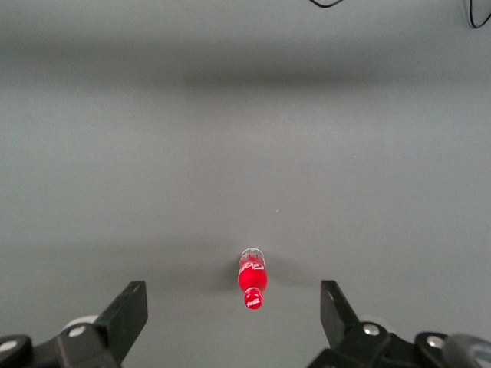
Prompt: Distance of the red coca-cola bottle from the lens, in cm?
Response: ~53.1 centimeters

